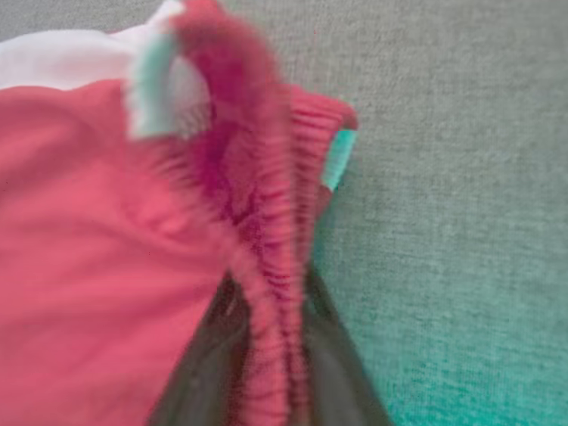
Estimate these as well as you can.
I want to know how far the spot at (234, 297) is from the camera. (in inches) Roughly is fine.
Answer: Approx. 3 inches.
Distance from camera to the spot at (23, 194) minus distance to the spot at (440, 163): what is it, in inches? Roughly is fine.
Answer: Approx. 1 inch.
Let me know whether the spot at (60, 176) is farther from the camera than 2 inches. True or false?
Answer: True.
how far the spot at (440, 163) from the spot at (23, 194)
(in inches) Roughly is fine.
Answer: Approx. 5 inches.
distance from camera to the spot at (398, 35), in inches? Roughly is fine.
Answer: Approx. 5 inches.
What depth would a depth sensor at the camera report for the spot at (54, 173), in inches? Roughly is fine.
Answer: Approx. 5 inches.
